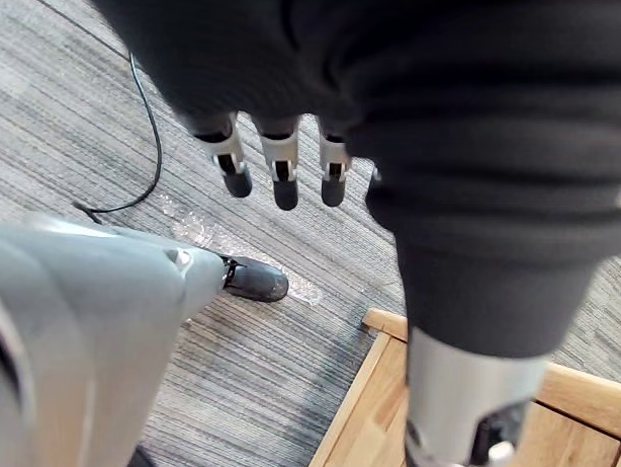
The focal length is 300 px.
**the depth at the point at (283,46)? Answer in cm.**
6.4

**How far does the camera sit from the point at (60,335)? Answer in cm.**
9.5

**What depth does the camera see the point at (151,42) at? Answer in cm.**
7.0

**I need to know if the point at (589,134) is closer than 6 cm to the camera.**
Yes.

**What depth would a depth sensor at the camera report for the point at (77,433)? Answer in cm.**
10.4

